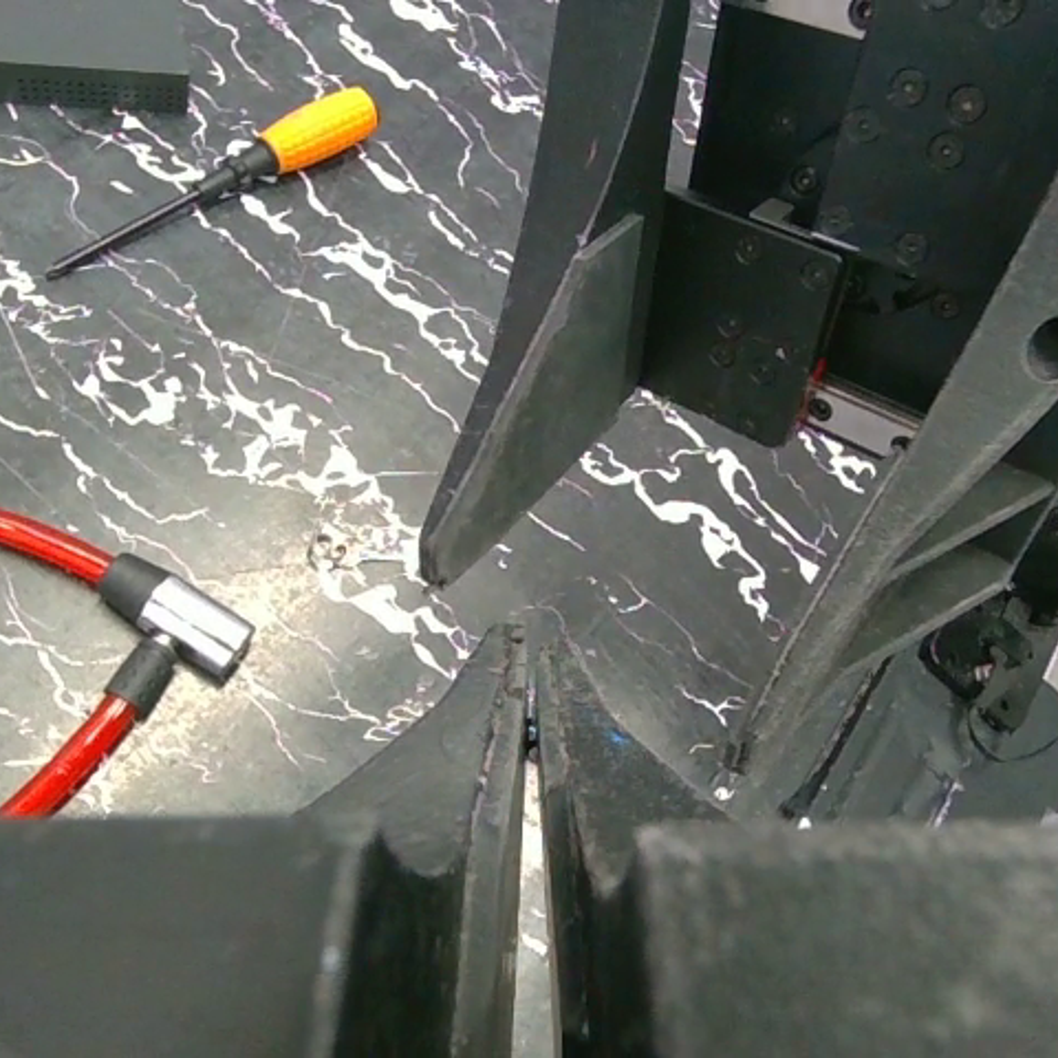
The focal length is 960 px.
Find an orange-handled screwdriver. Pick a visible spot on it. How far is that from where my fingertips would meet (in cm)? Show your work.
Where the fingertips would meet: at (529, 651), depth ≈ 14.9 cm
Orange-handled screwdriver: at (325, 126), depth ≈ 47.7 cm
Ahead = object depth − fingertip depth = 47.7 − 14.9 = 32.8 cm
Right of the fingertips ≈ -10.8 cm
Down from the fingertips ≈ -22.5 cm
Distance = √(ahead² + right² + down²) = √(32.8² + (-10.8)² + (-22.5)²) = 41.2 cm
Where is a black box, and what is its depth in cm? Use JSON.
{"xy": [71, 54], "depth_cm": 43.9}
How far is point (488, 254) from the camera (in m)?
0.515
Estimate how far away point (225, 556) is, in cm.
40.9
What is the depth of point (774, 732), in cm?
15.4
